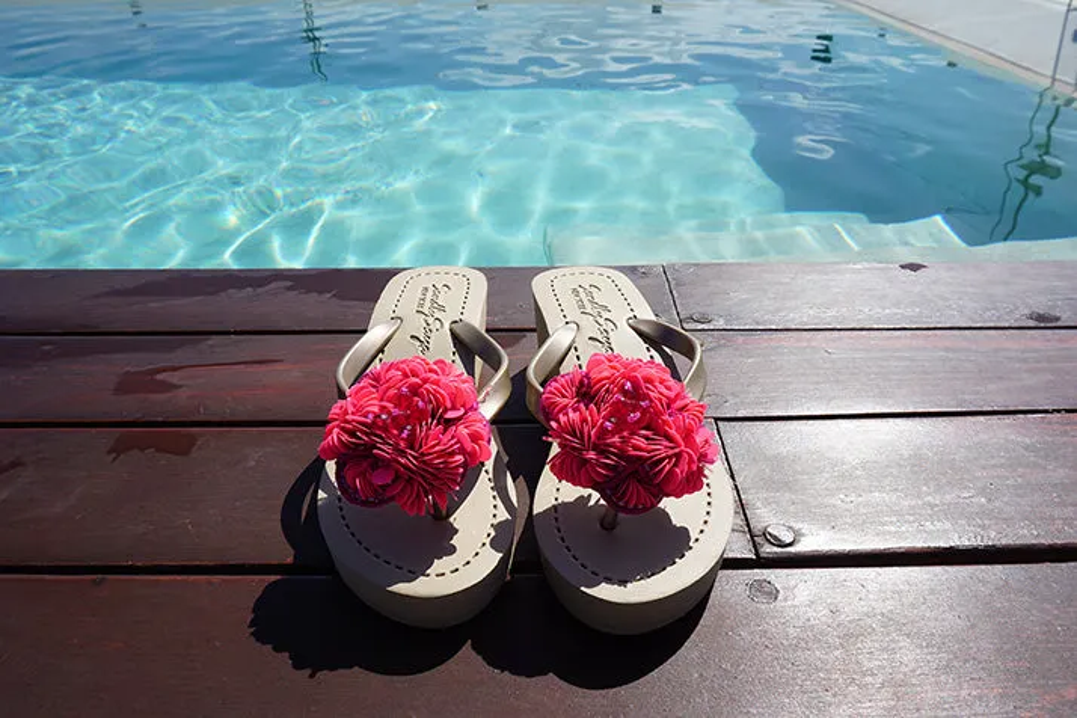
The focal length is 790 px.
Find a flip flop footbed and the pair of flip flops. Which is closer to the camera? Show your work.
Flip flop footbed: pixel (572, 515), depth ~ 42.9 cm
Pair of flip flops: pixel (460, 481), depth ~ 38.2 cm
Comparison: 38.2 < 42.9
Answer: pair of flip flops
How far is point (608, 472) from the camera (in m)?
0.362
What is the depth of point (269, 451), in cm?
52.5
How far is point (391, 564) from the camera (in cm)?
39.8
